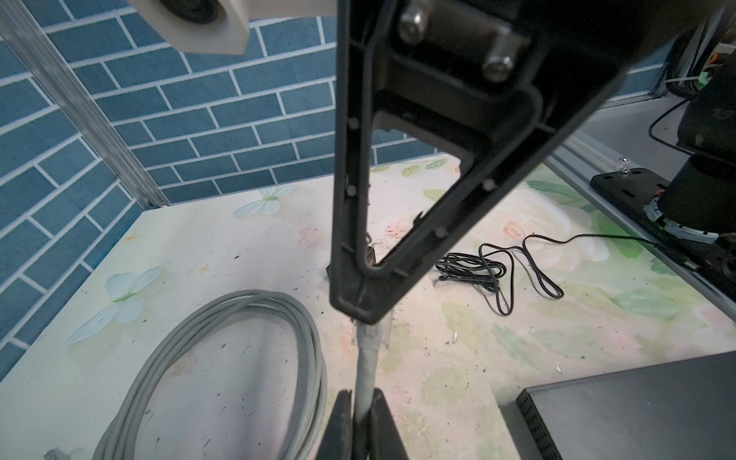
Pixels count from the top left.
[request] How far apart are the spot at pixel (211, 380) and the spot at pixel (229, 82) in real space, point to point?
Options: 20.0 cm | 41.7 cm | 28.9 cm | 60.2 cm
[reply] 41.7 cm
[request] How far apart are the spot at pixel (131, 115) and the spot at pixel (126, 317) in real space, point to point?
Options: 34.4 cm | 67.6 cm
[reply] 34.4 cm
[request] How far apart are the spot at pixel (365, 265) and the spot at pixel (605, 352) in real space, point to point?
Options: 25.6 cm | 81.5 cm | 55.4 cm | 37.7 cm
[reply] 25.6 cm
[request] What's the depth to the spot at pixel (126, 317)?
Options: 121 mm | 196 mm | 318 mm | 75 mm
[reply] 318 mm
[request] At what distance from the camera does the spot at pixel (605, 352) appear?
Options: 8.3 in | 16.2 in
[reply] 8.3 in
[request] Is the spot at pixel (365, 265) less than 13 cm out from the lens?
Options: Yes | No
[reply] Yes
